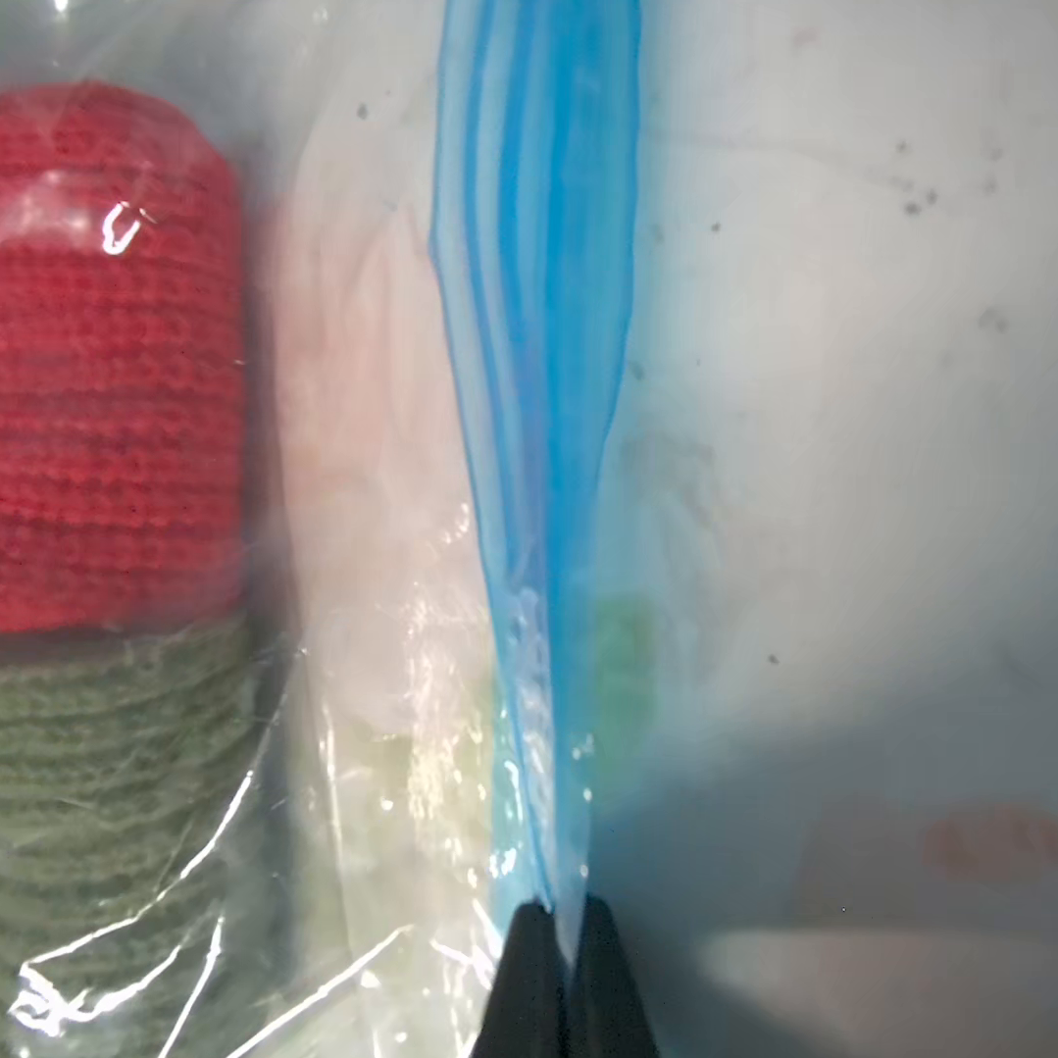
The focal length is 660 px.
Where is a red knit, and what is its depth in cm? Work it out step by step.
Location: (32, 453)
Opposite edges: (15, 630), (40, 87)
Size in the image = √((40 - 15)² + (630 - 87)²) = 544 px
Real size ≈ 8.2 cm
Depth = focal length × real size / size in the image = 660 × 8.2 / 544 = 9.9 cm
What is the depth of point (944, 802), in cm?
6.9
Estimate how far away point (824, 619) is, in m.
0.076
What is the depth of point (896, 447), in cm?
7.0
